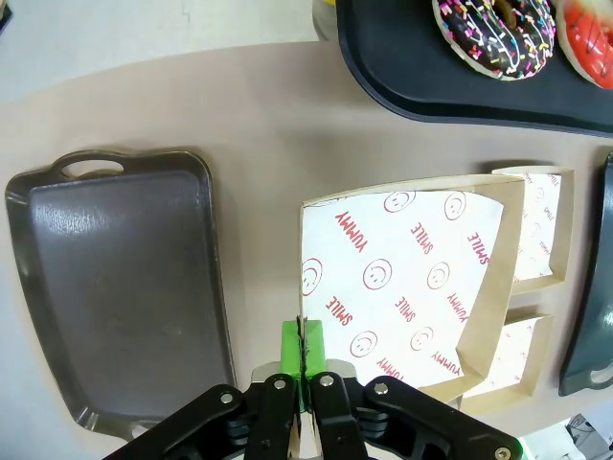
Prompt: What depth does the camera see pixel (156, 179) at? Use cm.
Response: about 33.8 centimeters

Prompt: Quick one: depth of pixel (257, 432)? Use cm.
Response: about 7.9 centimeters

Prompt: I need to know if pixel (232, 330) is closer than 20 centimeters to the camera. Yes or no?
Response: no

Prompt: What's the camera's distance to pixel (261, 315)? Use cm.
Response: about 38.0 centimeters

